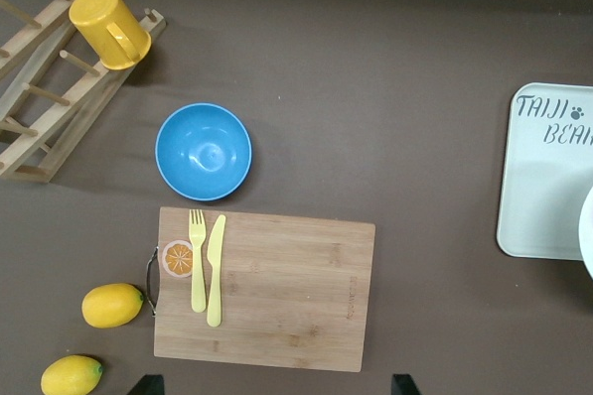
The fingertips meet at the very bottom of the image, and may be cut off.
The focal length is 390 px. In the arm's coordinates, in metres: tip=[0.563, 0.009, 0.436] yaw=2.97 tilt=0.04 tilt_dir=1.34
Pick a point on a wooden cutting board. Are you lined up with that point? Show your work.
Wooden cutting board: at (294, 273)
Where the gripper would land: (297, 242)
Offset right in the image: about -0.005 m
Offset up in the image: about -0.049 m
Image right, in the arm's axes = (cos(yaw), sin(yaw)) = (cos(2.97), sin(2.97)) = (-0.985, 0.171)
Image up, in the arm's axes = (-sin(yaw), cos(yaw)) = (-0.171, -0.985)
Move = offset right * image right + offset up * image up = -0.005 * (-0.985, 0.171) + (-0.049) * (-0.171, -0.985) = (0.013, 0.047) m
Target = tip + move = (0.563, 0.009) + (0.013, 0.047) = (0.576, 0.056) m
Length of the move = sqrt(0.013^2 + 0.047^2) = 0.049 m
Lined up (within 0.02 m)? 0.049 >= 0.02, so no
